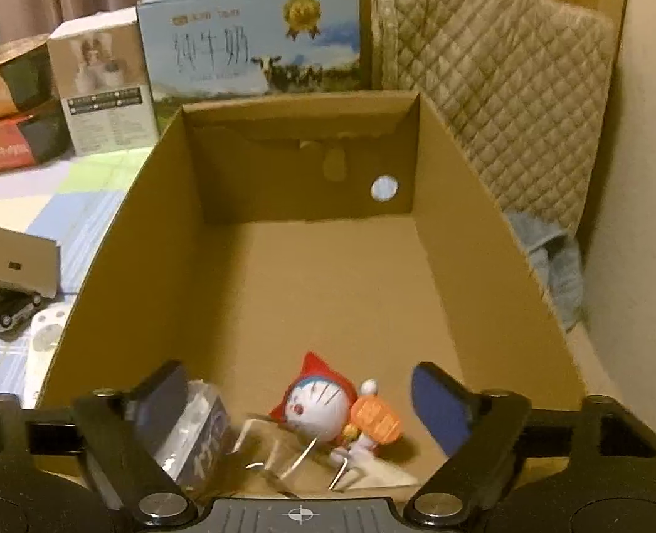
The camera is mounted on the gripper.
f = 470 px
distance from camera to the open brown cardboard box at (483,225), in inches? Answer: 10.4
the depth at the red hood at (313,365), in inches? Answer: 10.9
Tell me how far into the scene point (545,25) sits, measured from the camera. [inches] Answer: 24.1
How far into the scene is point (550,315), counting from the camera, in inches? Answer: 7.3
